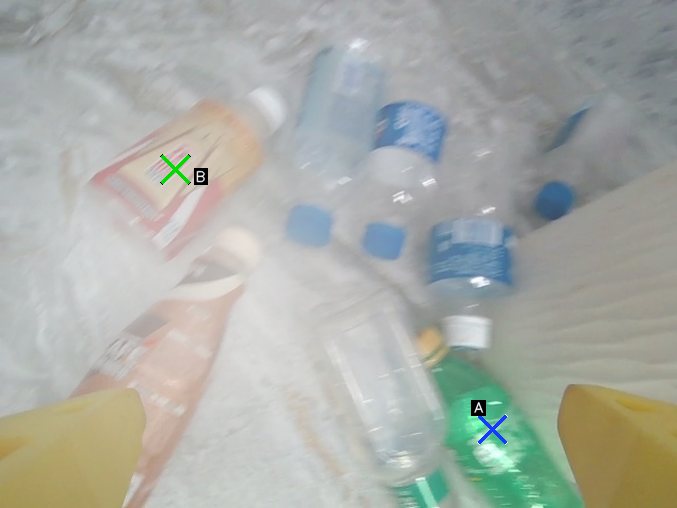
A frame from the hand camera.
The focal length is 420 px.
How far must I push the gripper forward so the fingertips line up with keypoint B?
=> roughly 158 mm
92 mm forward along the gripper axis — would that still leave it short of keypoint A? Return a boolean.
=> true
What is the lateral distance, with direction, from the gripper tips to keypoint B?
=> 97 mm left
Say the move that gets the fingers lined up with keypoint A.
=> 90 mm right / 136 mm down
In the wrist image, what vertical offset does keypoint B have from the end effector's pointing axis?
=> 15 mm up
